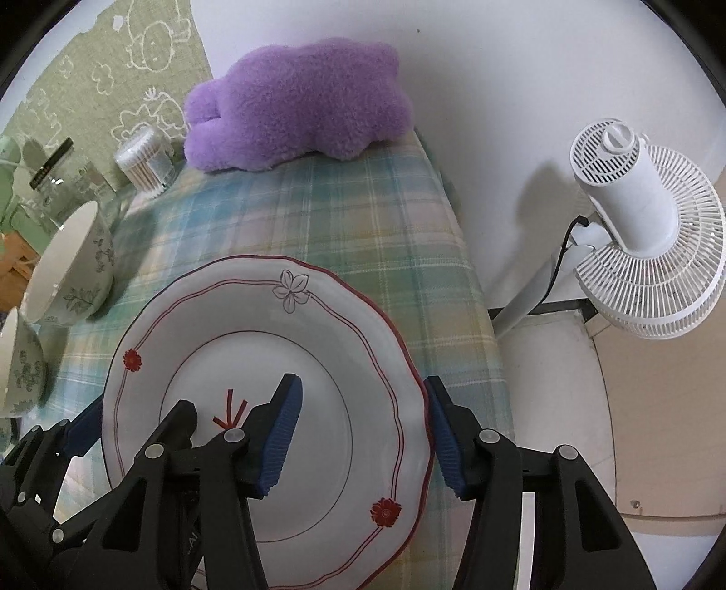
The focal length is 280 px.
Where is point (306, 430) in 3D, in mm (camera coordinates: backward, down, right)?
(-114, 53, -24)

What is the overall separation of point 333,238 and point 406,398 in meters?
0.125

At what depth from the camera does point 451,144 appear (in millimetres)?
318

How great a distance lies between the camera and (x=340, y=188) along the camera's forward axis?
0.690 ft

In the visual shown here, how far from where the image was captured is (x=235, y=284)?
0.421 ft

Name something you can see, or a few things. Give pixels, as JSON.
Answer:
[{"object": "white fan", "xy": [645, 227]}]

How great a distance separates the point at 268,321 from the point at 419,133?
0.315m

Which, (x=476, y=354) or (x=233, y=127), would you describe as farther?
(x=233, y=127)

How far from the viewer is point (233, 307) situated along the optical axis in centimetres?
12.9

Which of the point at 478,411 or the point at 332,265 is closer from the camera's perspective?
the point at 478,411

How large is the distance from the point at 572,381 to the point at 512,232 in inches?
27.38

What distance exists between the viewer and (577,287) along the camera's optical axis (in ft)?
2.422

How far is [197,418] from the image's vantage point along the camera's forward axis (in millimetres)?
120

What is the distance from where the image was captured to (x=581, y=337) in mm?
849

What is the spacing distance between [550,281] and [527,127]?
0.225 metres

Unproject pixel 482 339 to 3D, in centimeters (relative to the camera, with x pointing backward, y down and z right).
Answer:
(-14.9, 1.6, 6.9)

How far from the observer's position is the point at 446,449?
3.16 inches

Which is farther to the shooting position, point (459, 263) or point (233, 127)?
point (233, 127)
